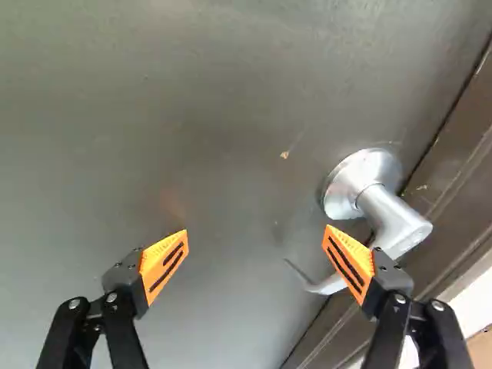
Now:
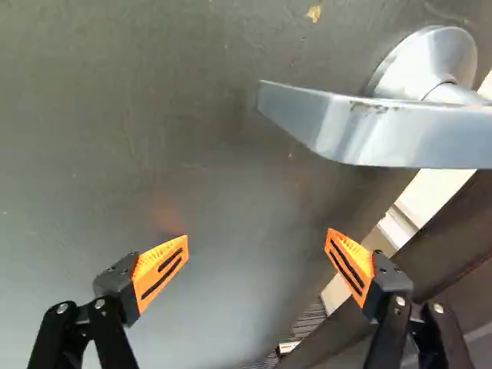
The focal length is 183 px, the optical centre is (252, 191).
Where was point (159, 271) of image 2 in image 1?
moved
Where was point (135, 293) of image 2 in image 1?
moved
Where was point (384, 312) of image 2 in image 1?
on the gripper
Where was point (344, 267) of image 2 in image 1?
on the gripper
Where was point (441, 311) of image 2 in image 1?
on the gripper
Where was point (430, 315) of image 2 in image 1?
on the gripper
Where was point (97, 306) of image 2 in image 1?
on the gripper
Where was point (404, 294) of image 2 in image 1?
on the gripper
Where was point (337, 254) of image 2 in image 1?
on the gripper
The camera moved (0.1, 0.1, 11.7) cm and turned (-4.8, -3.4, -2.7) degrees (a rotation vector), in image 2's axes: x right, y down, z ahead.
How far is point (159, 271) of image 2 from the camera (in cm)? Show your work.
Match in image 1: it moved, so can't triangulate
Depth ≈ 13.8 cm
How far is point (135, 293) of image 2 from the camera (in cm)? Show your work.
Match in image 1: it moved, so can't triangulate
Depth ≈ 11.1 cm
